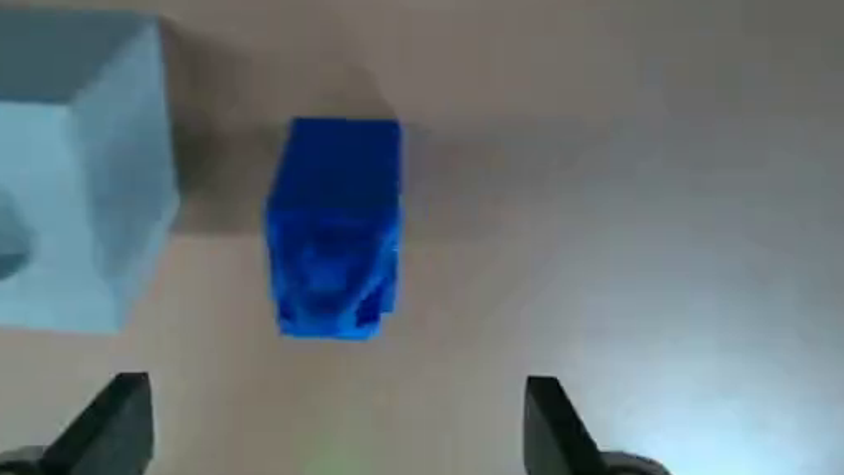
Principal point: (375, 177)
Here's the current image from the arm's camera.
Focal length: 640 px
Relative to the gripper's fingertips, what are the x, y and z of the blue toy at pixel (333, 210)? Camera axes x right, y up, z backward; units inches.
(-0.2, 1.6, -2.1)

